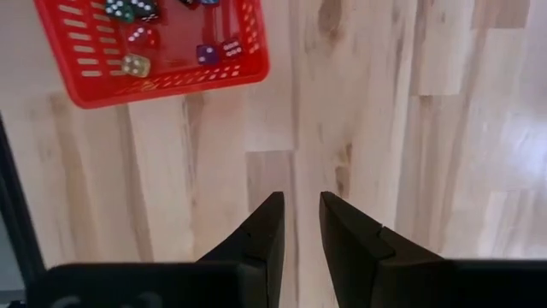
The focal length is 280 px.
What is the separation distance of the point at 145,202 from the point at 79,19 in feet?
0.462

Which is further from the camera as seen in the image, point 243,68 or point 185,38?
point 185,38

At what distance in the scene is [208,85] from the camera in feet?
0.519

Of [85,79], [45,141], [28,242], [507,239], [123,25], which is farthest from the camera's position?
[507,239]

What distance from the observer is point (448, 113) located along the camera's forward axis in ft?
0.756

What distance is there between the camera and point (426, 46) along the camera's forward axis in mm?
215

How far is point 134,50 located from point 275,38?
0.336 feet

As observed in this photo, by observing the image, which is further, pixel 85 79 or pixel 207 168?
pixel 207 168

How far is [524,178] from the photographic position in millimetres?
252

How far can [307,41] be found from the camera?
0.208m

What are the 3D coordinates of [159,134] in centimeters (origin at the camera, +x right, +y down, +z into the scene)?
(-9.5, -1.5, 22.0)

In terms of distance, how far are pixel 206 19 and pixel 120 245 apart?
20.4 cm

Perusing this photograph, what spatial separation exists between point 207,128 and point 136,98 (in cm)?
6.9

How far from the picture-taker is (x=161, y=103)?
0.701ft

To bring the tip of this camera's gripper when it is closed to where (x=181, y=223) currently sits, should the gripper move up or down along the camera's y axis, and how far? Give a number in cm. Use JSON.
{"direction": "down", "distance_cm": 4.3}

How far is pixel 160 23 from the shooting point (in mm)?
195

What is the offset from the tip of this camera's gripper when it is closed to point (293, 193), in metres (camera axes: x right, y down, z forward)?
(0.002, 0.016, 0.132)

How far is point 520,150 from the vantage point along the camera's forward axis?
244 millimetres

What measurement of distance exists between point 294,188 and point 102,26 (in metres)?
0.182

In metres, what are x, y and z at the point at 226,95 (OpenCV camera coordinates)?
(-0.040, -0.045, 0.215)

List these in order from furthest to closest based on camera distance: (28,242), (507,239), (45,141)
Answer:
(507,239) → (28,242) → (45,141)

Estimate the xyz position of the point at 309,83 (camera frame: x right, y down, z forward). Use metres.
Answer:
(0.024, -0.055, 0.217)

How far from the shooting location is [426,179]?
0.806ft

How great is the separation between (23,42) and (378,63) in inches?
10.24

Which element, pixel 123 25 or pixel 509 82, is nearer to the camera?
pixel 123 25

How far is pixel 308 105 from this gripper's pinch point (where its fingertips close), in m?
0.126

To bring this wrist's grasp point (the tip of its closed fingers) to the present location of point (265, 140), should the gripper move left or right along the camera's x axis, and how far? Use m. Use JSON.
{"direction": "left", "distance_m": 0.022}
